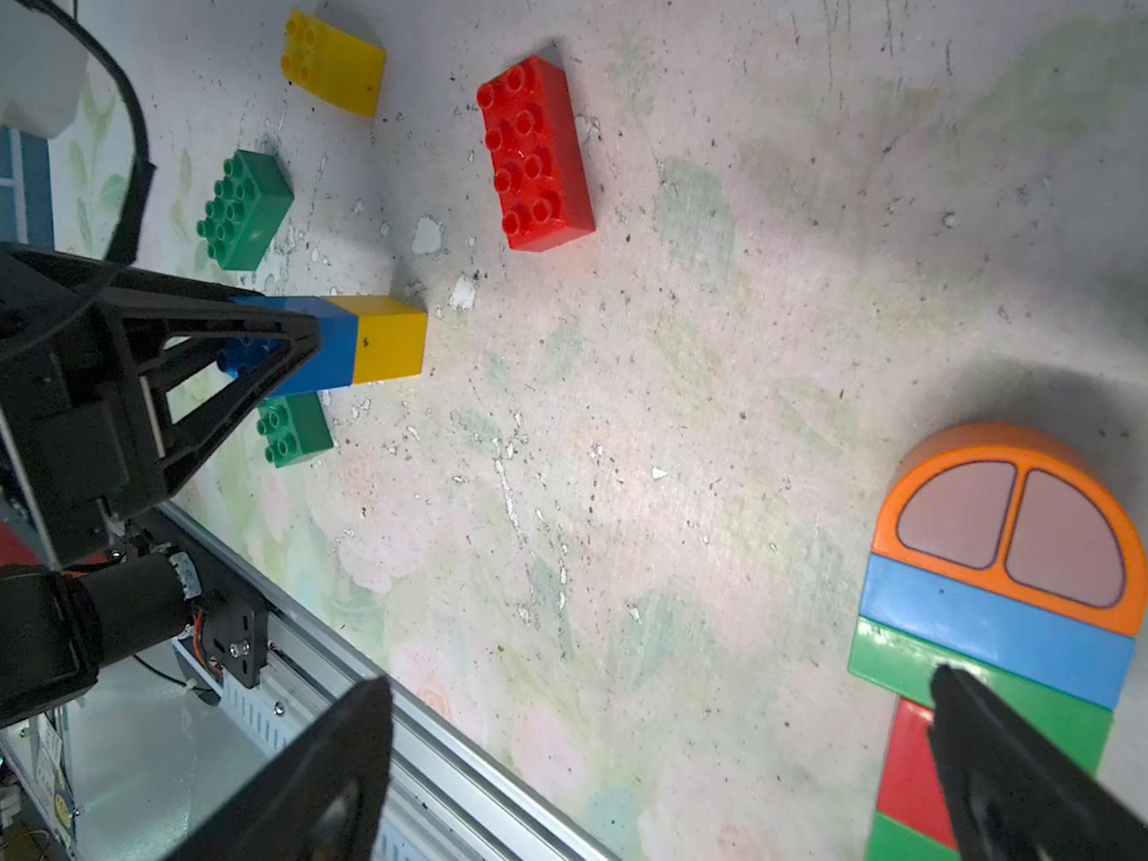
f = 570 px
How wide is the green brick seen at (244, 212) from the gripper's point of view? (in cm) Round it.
About 4 centimeters.
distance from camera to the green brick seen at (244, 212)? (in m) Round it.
I'd estimate 0.33 meters.
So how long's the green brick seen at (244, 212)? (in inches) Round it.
Around 3 inches long.
